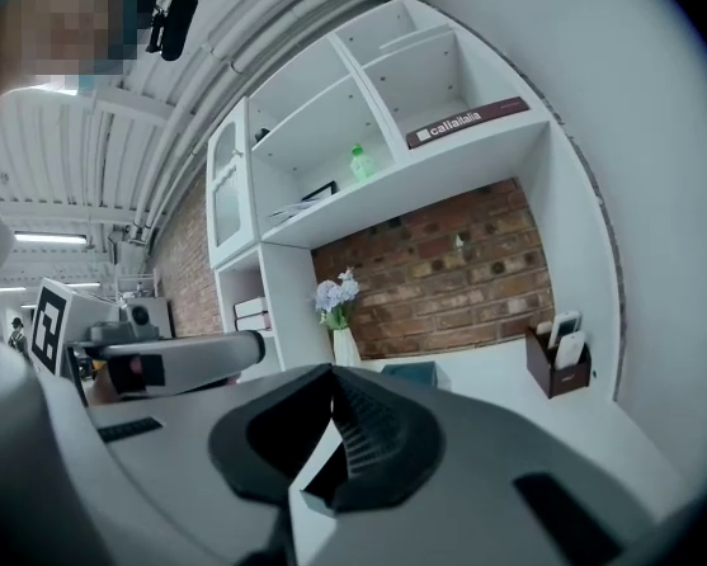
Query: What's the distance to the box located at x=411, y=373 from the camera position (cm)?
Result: 48.0 centimeters.
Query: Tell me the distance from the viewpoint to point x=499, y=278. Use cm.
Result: 50.5 centimeters.
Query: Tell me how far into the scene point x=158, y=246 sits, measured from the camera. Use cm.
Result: 207.1 centimeters.
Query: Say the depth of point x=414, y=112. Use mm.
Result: 484 millimeters.
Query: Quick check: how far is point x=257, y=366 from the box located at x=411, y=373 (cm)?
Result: 55.0 centimeters.
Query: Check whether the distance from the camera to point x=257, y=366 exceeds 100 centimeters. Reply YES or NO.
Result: NO.
